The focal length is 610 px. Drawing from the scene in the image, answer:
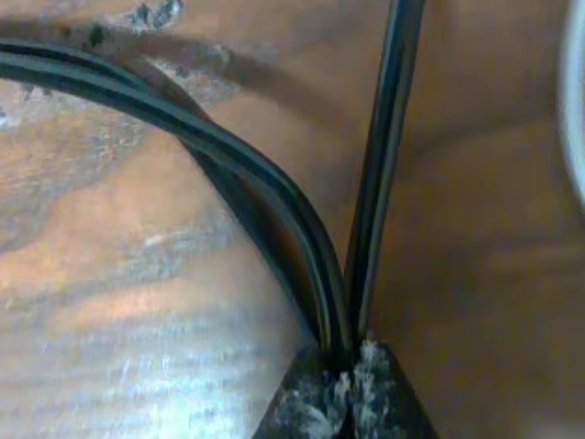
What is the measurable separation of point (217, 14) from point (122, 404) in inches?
2.88

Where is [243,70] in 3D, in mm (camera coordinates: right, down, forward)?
(-8, -27, 107)

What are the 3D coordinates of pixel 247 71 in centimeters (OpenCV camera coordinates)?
(-0.8, -2.6, 10.7)

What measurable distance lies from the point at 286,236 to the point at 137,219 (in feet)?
0.09

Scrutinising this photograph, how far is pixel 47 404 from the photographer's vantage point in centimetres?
11.8

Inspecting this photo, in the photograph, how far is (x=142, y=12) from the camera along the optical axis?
0.11 metres

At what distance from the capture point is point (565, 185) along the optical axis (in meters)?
0.10

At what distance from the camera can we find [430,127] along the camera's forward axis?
101mm

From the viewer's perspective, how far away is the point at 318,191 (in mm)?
105

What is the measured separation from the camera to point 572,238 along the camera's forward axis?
9.6cm

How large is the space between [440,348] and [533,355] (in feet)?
0.05

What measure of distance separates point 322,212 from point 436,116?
0.03m

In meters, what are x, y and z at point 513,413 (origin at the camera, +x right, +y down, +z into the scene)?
(0.037, 0.032, 0.100)

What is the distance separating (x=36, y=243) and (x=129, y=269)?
19 mm

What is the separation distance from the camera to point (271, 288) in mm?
108

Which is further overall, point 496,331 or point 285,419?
point 496,331

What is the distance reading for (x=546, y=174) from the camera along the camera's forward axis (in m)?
0.10

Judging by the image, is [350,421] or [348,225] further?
[348,225]

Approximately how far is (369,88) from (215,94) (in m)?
0.03

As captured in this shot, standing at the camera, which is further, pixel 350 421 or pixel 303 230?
pixel 303 230

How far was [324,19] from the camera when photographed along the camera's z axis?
10.4 cm
